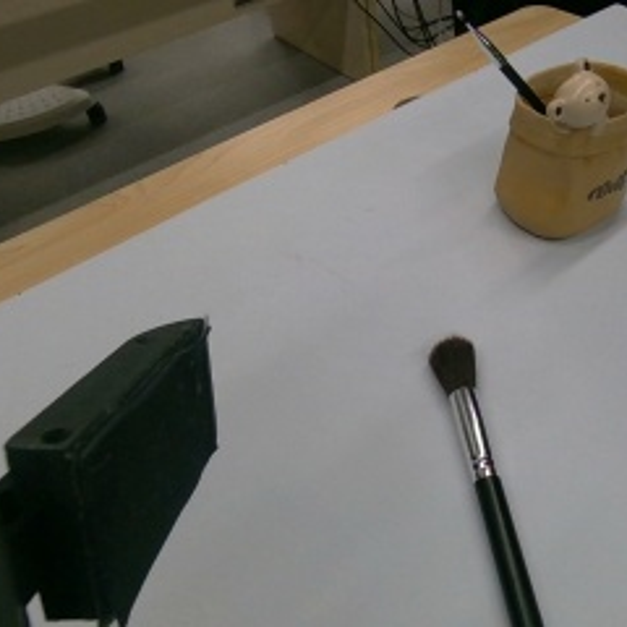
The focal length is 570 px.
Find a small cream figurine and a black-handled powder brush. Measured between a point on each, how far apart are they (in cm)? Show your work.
Small cream figurine: pixel (578, 103), depth: about 28.0 cm
Black-handled powder brush: pixel (453, 353), depth: about 28.3 cm
Difference in the image plane: about 13.9 cm
Depth difference = 28.3 - 28.0 = 0.3 cm
Straight-line distance = sqrt(difference in the image plane^2 + depth difference^2) = sqrt(13.9^2 + 0.3^2) = 13.9 cm
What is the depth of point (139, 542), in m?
0.073
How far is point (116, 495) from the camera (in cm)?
6.7
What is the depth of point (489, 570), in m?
0.230
